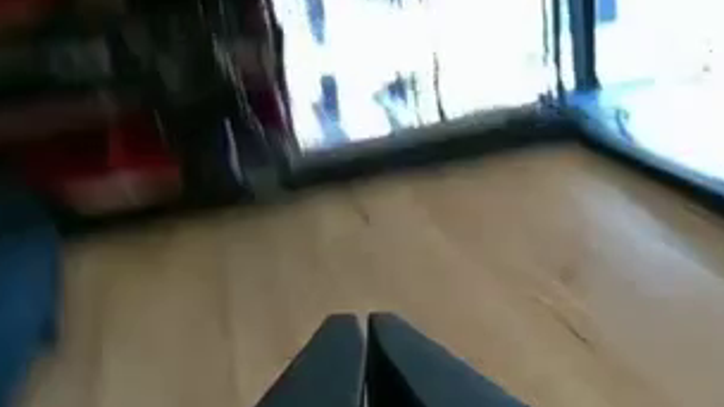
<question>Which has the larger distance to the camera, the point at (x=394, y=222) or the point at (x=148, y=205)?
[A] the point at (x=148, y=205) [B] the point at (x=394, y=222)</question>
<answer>[A]</answer>
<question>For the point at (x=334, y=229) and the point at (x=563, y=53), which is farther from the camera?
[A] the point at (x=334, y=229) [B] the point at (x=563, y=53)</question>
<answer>[B]</answer>
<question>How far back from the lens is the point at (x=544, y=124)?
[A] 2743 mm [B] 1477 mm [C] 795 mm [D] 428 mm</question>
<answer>[C]</answer>
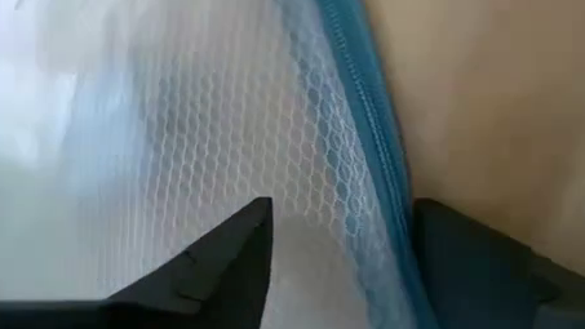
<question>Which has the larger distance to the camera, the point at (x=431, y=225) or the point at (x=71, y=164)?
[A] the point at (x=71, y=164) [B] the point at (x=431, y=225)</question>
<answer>[A]</answer>
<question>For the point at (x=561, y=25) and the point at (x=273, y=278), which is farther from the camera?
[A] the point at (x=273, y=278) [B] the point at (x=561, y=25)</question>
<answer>[A]</answer>
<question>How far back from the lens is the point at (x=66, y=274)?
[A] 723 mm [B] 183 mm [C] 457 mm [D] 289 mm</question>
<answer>[B]</answer>
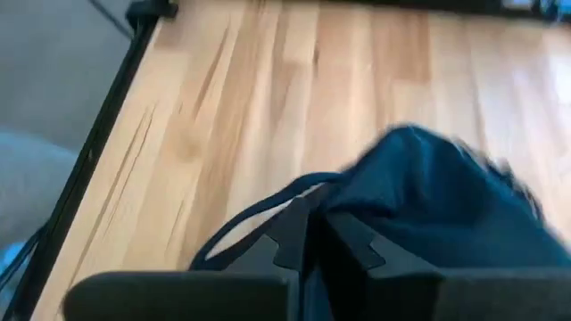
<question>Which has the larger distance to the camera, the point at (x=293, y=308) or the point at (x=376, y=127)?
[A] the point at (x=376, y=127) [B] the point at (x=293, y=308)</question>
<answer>[A]</answer>
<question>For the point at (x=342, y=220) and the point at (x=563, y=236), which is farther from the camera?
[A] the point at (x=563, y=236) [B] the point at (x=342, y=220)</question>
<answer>[A]</answer>
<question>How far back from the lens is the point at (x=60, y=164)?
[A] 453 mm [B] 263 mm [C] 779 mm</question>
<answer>[B]</answer>
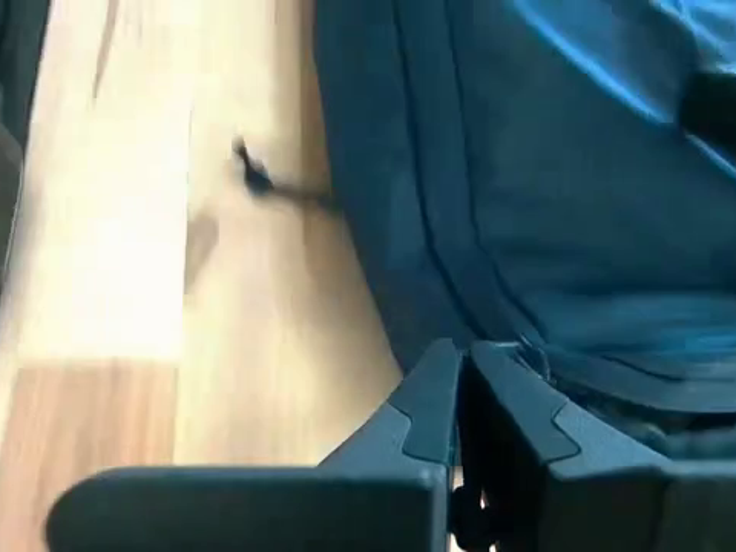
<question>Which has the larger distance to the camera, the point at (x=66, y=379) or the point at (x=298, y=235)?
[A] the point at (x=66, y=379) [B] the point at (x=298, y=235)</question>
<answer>[B]</answer>
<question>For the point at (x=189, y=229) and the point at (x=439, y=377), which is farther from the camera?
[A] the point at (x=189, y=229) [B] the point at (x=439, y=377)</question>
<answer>[A]</answer>
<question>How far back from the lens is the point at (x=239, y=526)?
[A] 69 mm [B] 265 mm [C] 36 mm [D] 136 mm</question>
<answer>[C]</answer>
